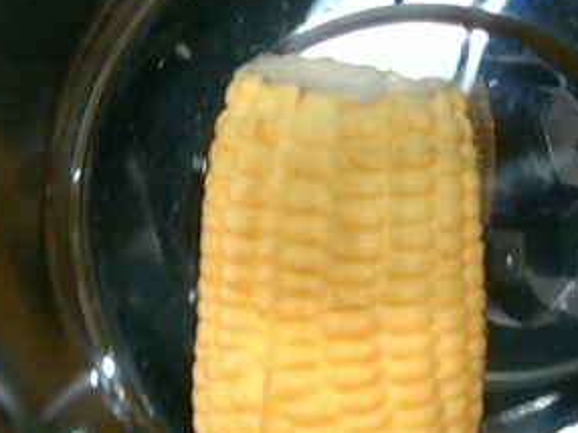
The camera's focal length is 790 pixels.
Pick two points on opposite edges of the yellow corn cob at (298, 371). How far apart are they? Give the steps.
True size ≈ 4.4 cm
Edge pixels: (195, 371), (482, 371)
Size in the image = 482 - 195 = 287 px
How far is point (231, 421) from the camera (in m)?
0.114
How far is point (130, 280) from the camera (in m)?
0.214
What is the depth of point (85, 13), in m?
0.191
